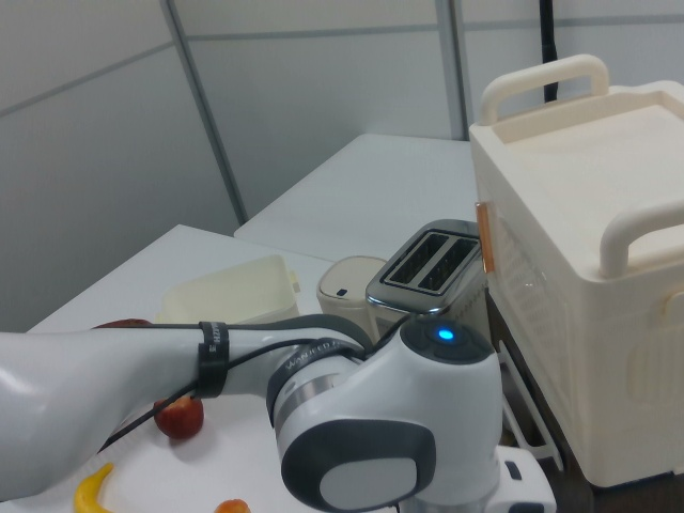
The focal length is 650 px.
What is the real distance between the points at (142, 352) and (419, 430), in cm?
21.6
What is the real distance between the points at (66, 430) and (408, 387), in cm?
22.8
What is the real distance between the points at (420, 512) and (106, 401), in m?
0.26
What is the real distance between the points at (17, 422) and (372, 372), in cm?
23.4
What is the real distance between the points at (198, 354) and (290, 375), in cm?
7.8
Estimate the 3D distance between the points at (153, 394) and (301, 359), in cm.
12.3
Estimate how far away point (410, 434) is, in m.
0.46
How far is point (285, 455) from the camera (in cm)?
46.5
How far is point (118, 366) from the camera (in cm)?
46.6
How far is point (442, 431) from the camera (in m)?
0.47
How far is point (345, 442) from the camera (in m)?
0.45
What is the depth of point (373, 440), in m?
0.45
